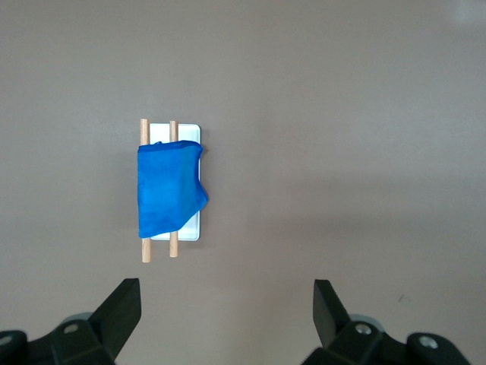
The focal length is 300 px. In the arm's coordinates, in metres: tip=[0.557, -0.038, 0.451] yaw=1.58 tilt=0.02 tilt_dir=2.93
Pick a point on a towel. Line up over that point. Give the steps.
Towel: at (172, 195)
Where the gripper would land: (240, 199)
Offset right in the image ≈ -0.114 m
Offset up in the image ≈ 0.022 m
Image right, in the arm's axes = (cos(yaw), sin(yaw)) = (cos(1.58), sin(1.58)) = (-0.009, 1.000)
Image up, in the arm's axes = (-sin(yaw), cos(yaw)) = (-1.000, -0.009)
Move = offset right × image right + offset up × image up = -0.114 × (-0.009, 1.000) + 0.022 × (-1.000, -0.009) = (-0.021, -0.114) m
Goal = tip + move = (0.557, -0.038) + (-0.021, -0.114) = (0.536, -0.152) m
Distance to move = √((-0.021)² + (-0.114)²) = 0.116 m
Lined up to begin with (within 0.02 m)? 0.116 ≥ 0.02, so no
